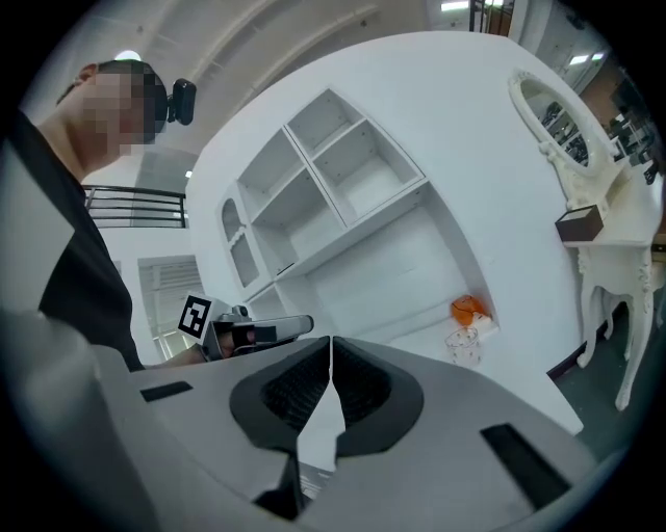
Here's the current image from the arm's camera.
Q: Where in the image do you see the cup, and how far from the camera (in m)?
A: (x=461, y=345), 0.38 m
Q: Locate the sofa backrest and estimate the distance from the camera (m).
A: No sofa backrest in view
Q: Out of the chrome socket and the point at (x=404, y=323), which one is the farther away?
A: Not in frame
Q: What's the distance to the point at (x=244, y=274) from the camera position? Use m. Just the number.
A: 0.78
